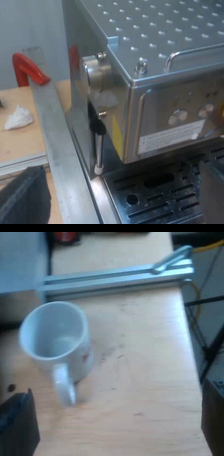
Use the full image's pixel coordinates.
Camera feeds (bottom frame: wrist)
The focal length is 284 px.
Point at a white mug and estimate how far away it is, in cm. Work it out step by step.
Position in the image: (56, 332)
Opposite edges: (36, 308), (85, 375)
Apparent size = √((85 − 36)² + (375 − 308)²) = 83 px
True size ≈ 11.9 cm
Distance = focal length × true size ÷ apparent size = 284 × 11.9 ÷ 83 = 40.7 cm
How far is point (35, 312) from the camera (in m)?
0.366
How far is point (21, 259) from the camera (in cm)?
42.8
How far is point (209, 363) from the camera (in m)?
1.100
